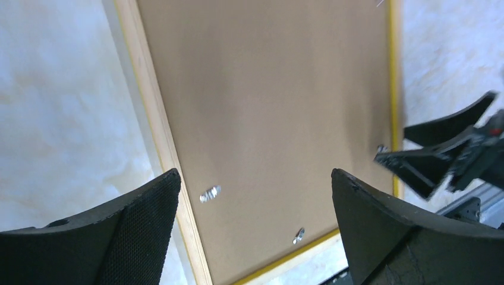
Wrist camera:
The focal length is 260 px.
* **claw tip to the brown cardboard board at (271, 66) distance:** 17cm
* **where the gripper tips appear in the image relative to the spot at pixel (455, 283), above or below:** above
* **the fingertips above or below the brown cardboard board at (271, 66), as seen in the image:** below
